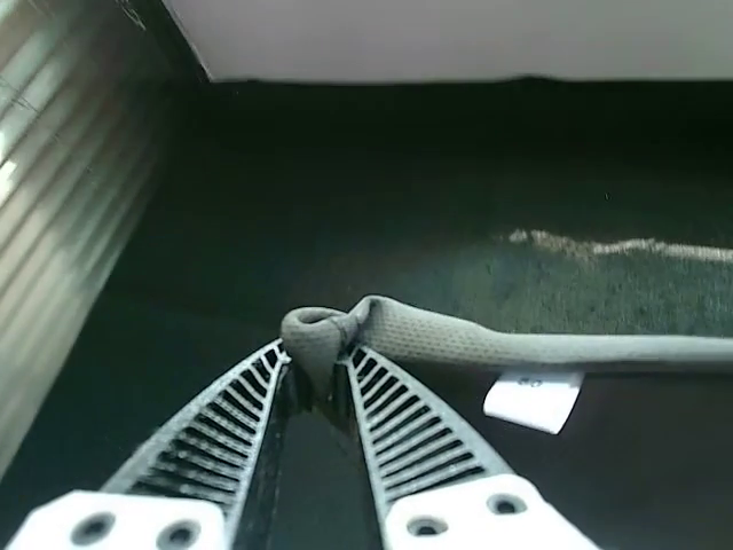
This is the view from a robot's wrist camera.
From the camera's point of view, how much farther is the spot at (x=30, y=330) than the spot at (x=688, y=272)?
11.8 cm
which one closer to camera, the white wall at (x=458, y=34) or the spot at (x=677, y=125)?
The spot at (x=677, y=125)
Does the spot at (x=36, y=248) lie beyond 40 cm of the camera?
Yes
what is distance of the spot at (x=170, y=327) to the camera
47.8 cm
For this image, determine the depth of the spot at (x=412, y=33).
54.5 cm
